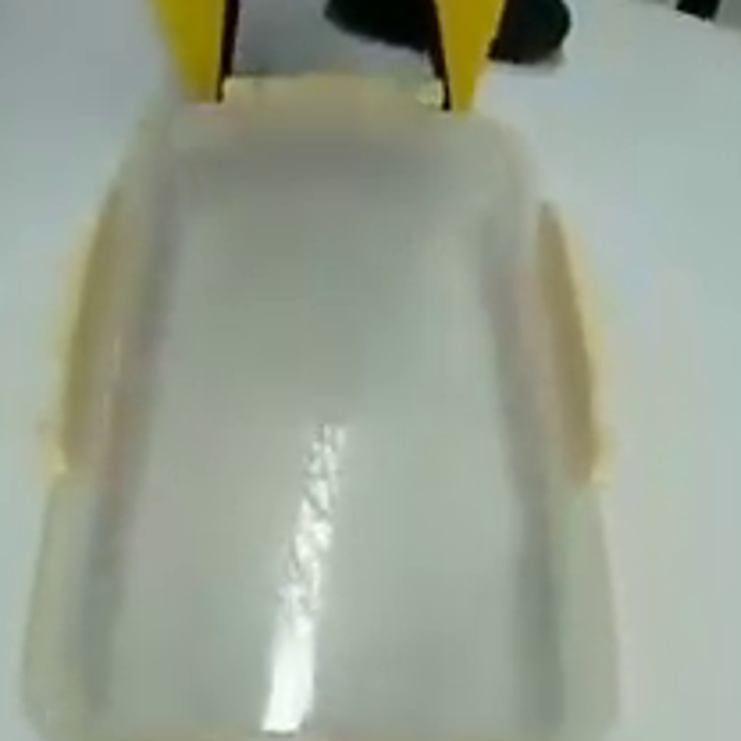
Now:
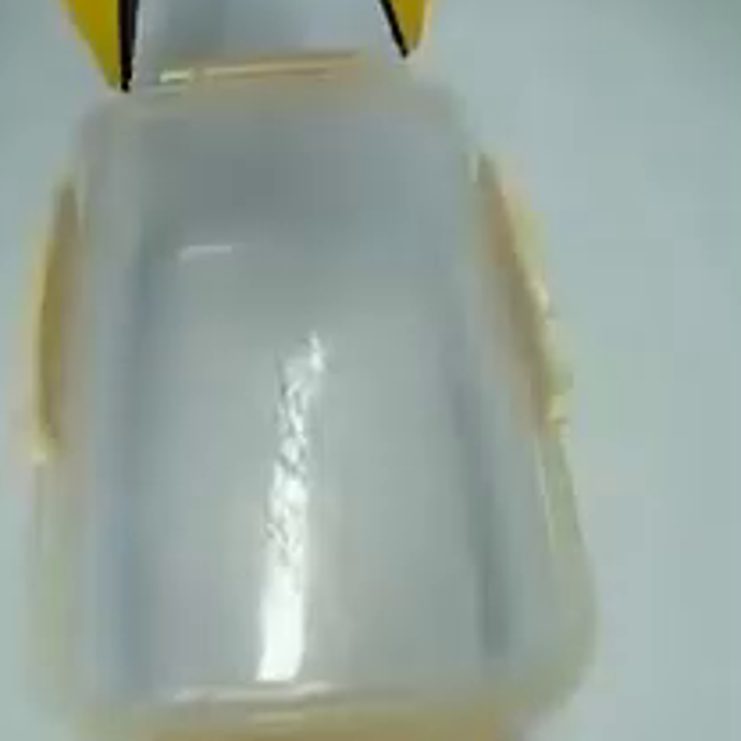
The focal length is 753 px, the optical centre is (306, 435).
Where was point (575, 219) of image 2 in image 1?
out of view
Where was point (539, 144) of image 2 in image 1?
out of view
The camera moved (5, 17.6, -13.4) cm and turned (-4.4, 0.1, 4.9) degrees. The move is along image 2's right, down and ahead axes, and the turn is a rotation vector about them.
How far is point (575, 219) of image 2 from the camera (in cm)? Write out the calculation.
In image 1: out of view, so can't triangulate
Estimated depth ≈ 26.6 cm
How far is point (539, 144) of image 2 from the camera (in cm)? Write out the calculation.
In image 1: out of view, so can't triangulate
Estimated depth ≈ 28.4 cm
